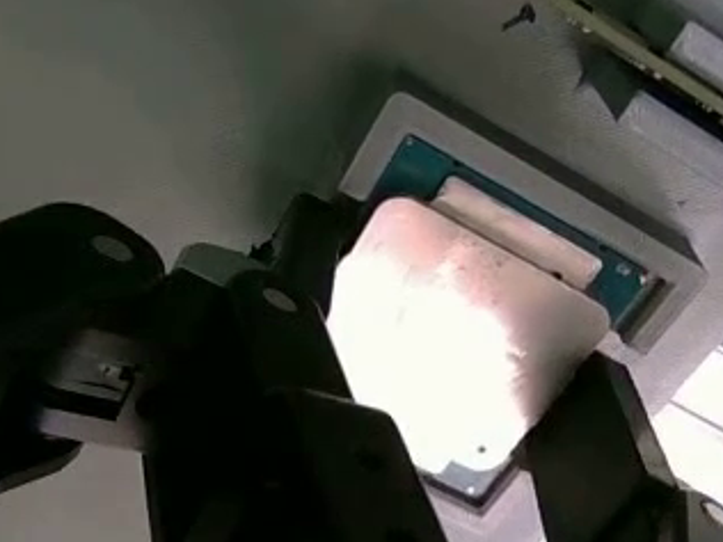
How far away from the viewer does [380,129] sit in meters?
0.135

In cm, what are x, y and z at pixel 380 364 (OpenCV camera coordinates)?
(0.3, 1.6, 15.0)

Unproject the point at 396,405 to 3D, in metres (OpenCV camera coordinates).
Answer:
(0.006, 0.023, 0.154)

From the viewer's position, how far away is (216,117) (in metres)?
0.148

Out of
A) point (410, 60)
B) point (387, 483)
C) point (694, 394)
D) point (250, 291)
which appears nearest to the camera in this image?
point (387, 483)

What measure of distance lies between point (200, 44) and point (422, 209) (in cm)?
4.2

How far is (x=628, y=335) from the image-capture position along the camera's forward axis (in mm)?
148

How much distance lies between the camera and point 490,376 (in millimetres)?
152

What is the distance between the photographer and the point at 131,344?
0.344 ft

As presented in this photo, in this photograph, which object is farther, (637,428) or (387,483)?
(637,428)

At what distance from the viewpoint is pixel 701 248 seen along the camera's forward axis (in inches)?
5.98

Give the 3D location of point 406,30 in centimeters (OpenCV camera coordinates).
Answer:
(0.7, -3.6, 14.0)

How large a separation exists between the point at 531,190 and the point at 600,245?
15 millimetres

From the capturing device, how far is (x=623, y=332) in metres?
0.149

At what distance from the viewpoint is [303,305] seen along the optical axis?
117 mm

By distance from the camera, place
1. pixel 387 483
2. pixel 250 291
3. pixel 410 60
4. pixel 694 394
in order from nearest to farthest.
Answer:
pixel 387 483 < pixel 250 291 < pixel 410 60 < pixel 694 394

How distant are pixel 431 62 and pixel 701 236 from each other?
0.175 ft

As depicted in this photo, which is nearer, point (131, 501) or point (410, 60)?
point (410, 60)

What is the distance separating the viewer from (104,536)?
0.619 ft

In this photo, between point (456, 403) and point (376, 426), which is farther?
point (456, 403)

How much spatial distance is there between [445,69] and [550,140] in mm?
20

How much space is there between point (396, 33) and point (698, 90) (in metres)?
0.046

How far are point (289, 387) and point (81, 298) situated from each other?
0.024 metres
